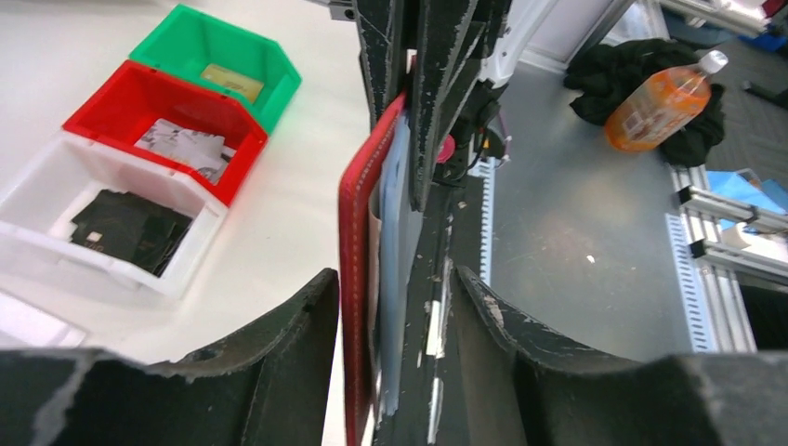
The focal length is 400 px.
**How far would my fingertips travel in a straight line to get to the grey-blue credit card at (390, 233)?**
0.037 metres

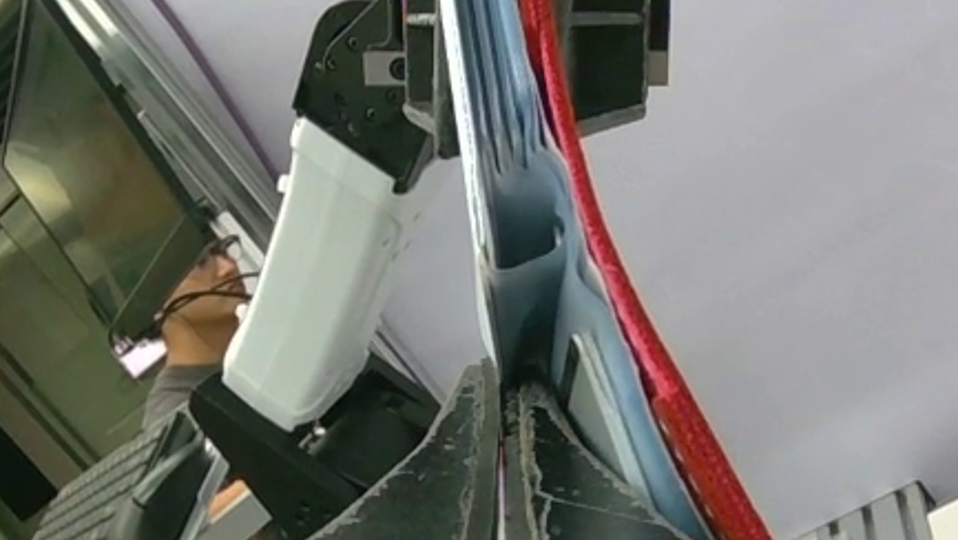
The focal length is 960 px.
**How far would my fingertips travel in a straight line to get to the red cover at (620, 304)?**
0.025 metres

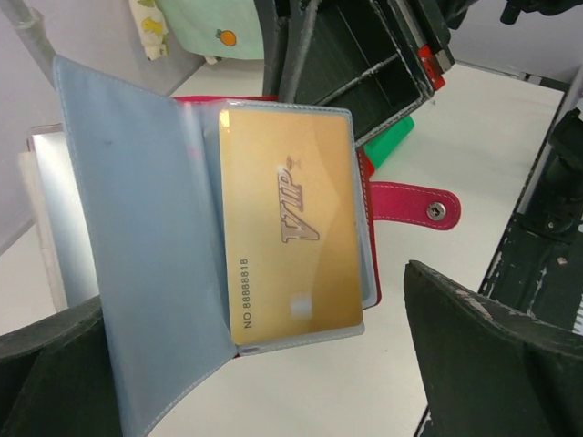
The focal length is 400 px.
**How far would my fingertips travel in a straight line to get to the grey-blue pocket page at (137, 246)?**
0.059 metres

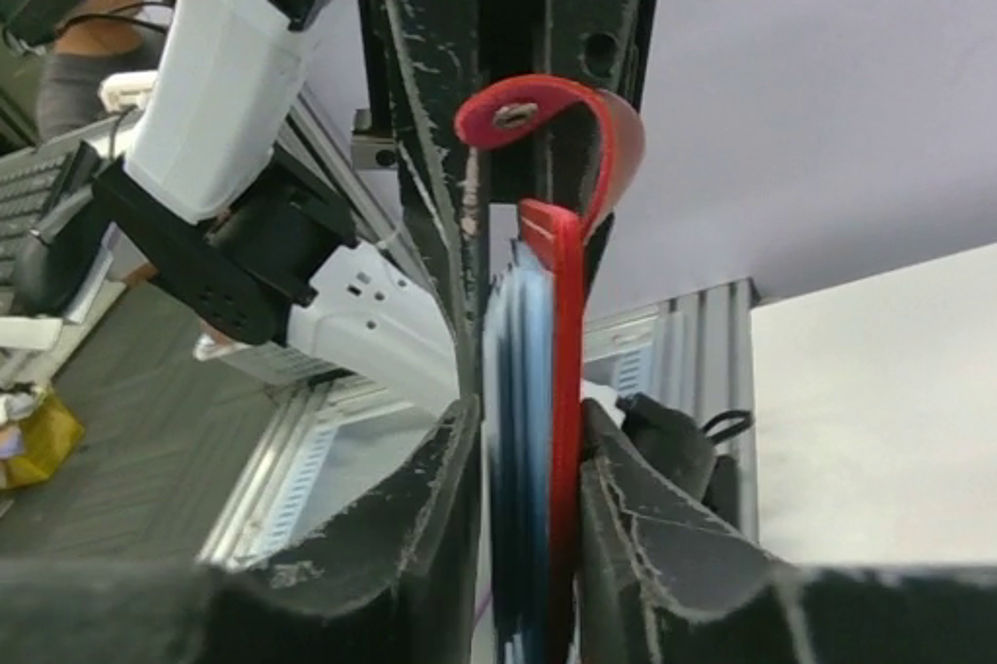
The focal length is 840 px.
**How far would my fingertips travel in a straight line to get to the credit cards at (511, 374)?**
0.033 metres

